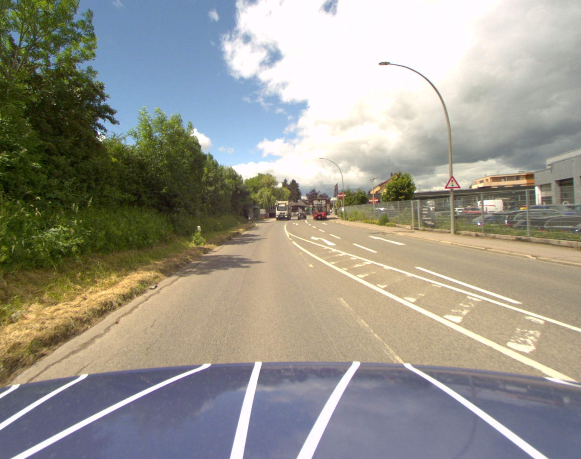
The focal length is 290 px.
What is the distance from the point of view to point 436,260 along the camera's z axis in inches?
399

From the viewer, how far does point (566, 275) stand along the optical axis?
26.0ft

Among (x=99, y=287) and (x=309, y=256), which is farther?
(x=309, y=256)

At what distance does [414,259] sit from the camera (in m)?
10.3

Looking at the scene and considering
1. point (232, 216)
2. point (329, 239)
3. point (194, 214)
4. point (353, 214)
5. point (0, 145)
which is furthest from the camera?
point (353, 214)

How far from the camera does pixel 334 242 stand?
15.9 meters

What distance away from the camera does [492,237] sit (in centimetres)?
1446

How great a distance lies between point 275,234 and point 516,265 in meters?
15.7

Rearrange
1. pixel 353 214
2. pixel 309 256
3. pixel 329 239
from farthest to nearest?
1. pixel 353 214
2. pixel 329 239
3. pixel 309 256

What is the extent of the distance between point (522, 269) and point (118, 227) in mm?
12173

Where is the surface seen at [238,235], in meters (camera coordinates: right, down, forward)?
(-3.99, 0.44, 21.09)

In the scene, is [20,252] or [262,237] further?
[262,237]

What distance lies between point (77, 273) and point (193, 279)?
266cm

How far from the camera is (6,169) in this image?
579cm

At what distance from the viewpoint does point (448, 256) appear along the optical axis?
11.0 metres

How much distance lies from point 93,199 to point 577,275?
541 inches

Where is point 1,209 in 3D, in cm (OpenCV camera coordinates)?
(-635, -43, 565)

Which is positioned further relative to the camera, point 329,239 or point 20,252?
point 329,239

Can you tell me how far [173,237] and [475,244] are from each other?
13727mm

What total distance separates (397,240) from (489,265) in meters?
7.59

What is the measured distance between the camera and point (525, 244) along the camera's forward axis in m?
12.7

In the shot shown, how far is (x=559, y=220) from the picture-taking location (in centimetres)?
1137

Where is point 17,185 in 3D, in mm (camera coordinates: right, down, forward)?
(-6330, -1002, 5990)
